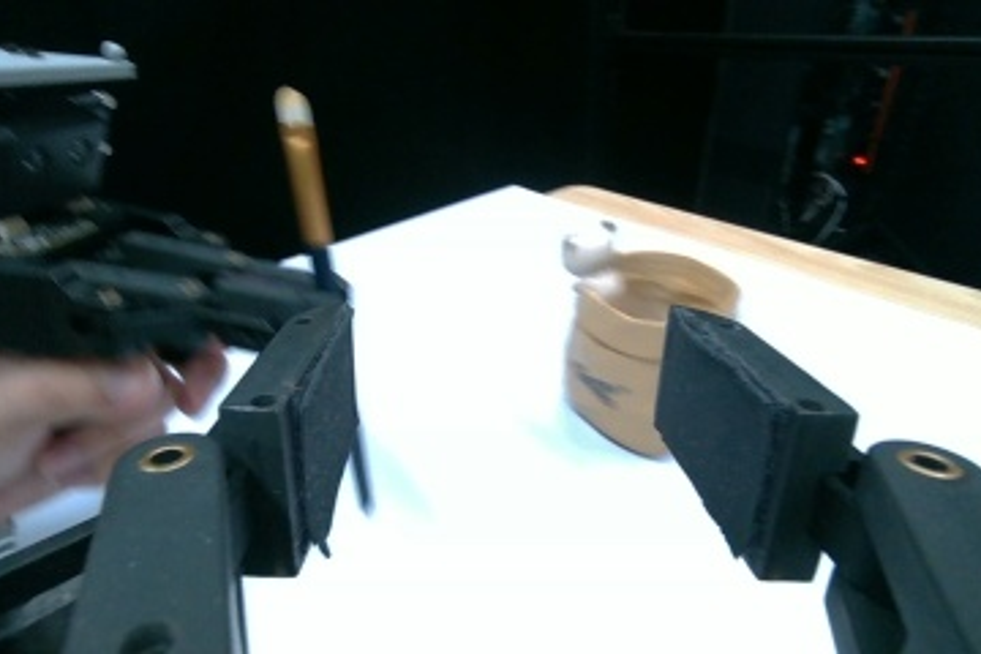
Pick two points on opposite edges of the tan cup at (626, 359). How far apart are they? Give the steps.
Real span ≈ 9.7 cm
Edges: (595, 426), (677, 254)
Apparent span = √((677 − 595)² + (426 − 254)²) = 191 px
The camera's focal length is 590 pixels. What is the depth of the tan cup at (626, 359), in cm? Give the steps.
Distance = focal length × real span ÷ apparent span = 590 × 9.7 ÷ 191 = 30.0 cm
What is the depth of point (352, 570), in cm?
24.6
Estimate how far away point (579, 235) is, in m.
0.276
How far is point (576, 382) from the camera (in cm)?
30.5
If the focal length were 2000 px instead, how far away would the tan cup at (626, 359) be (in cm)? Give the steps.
Distance = focal length × real span ÷ apparent span = 2000 × 9.7 ÷ 191 = 101.6 cm
